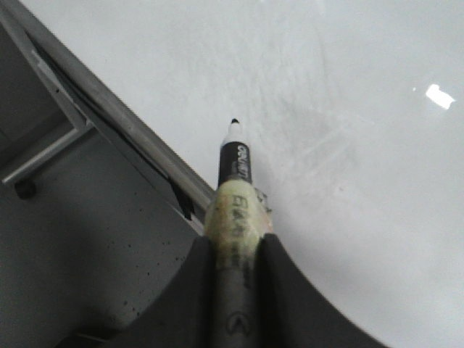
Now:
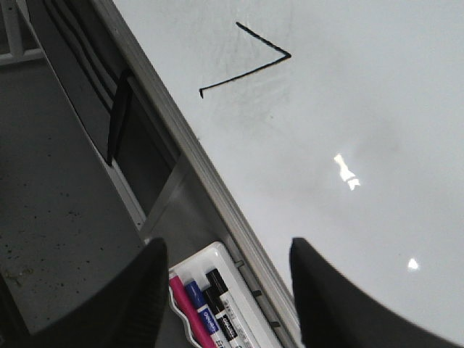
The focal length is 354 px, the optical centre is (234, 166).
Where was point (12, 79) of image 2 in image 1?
[87, 152]
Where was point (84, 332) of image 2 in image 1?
on the gripper
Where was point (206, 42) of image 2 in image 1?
[229, 117]
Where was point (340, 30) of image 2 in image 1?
[400, 52]
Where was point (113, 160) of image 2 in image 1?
[191, 216]
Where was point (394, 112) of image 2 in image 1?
out of view
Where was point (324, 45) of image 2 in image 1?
[383, 80]
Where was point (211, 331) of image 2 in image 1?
out of view
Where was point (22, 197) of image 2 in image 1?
[131, 257]
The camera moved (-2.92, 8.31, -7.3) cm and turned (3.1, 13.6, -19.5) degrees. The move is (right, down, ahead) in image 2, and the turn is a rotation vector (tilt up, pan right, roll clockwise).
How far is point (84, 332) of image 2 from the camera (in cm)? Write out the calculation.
Match in image 1: it moves with the camera, so can't triangulate
Depth by eye ≈ 6.5 cm
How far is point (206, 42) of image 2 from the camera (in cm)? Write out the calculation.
Match in image 1: (229, 117)
Lens distortion: small
Without the rotation = (229, 117) rotated by (-3.1, -13.6, 19.5) degrees = (159, 122)
Shift in y = 122 − 42 = 80 px
Pixels from centre = 122 − 166 = -44 px
Depth = (focal length × move down − pixels from centre × move ahead) / shift = (354 × 8.31 − (-44) × (-7.3)) / 80 = (2941.74 − 321.2) / 80 = 2620.54 / 80 = 32.8 cm
